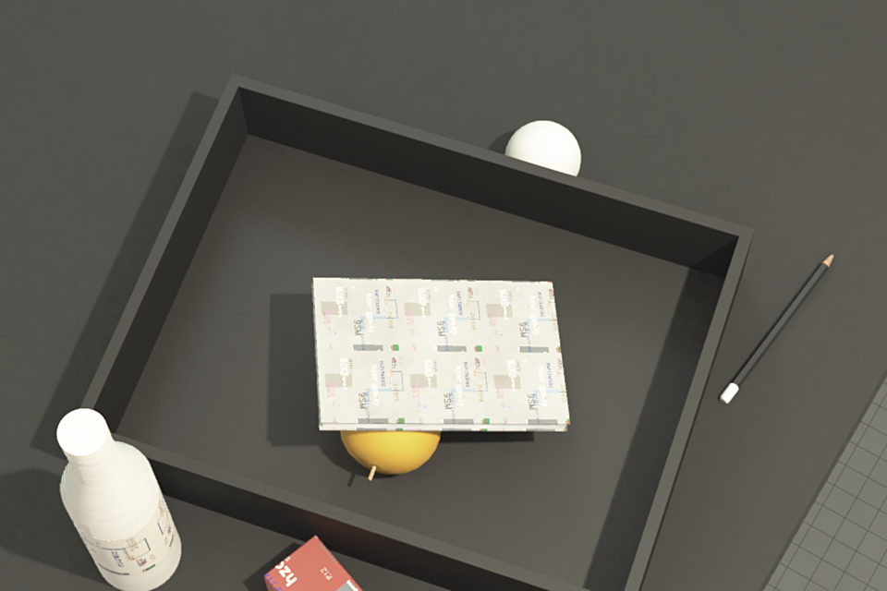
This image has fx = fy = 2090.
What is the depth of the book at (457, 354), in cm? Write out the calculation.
True size ≈ 17.1 cm
Endpoints: (316, 354), (560, 354)
Apparent size = 560 − 316 = 244 px
Distance from the camera = focal length × true size ÷ apparent size = 2090 × 17.1 ÷ 244 = 146.5 cm
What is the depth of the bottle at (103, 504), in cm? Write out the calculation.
True size ≈ 5.9 cm
Endpoints: (72, 520), (155, 479)
Apparent size = √((155 − 72)² + (520 − 479)²) = 93 px
Distance from the camera = focal length × true size ÷ apparent size = 2090 × 5.9 ÷ 93 = 132.6 cm
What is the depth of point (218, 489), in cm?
143.2
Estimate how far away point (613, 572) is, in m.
1.46
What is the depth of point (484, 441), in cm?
150.0
